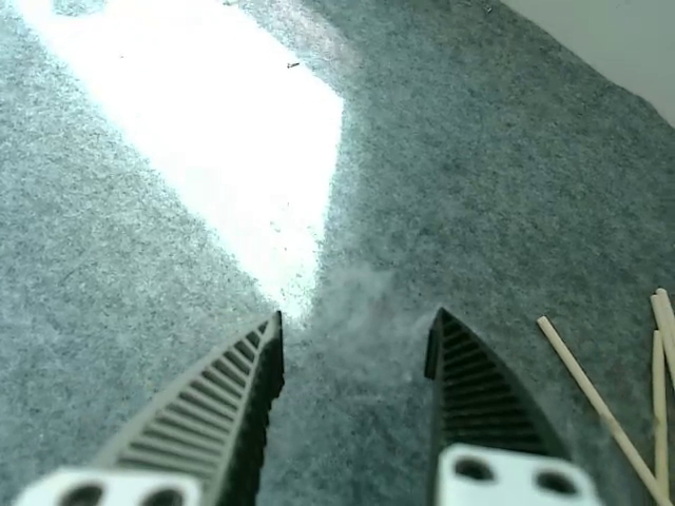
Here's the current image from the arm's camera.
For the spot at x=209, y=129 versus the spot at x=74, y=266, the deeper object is the spot at x=209, y=129.
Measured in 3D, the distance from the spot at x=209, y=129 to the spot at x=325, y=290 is 10.8 centimetres.
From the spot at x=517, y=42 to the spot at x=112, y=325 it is 29.9 centimetres.
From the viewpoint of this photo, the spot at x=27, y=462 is 18.0 centimetres away.
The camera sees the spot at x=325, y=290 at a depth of 22.6 centimetres.
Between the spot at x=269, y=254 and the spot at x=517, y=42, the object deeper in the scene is the spot at x=517, y=42.
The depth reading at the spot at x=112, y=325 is 20.6 centimetres.
